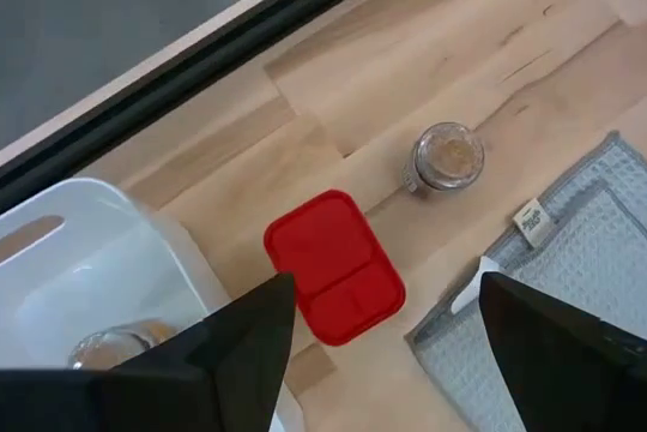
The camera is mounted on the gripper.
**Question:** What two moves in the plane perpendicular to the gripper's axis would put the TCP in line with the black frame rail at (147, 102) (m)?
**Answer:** left 0.146, up 0.041

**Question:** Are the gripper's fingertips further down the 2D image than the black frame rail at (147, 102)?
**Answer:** yes

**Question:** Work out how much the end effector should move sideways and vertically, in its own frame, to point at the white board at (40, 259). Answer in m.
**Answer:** left 0.192, down 0.042

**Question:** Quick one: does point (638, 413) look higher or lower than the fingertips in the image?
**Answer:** lower

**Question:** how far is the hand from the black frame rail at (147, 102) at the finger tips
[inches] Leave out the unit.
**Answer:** 8.8

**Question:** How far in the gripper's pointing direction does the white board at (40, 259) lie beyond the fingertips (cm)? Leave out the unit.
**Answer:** 10.3

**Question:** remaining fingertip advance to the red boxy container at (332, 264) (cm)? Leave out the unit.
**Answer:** 6.6

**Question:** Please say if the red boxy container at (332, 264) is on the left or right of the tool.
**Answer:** left

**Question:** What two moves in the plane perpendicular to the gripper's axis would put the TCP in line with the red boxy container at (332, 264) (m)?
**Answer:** left 0.021, down 0.026

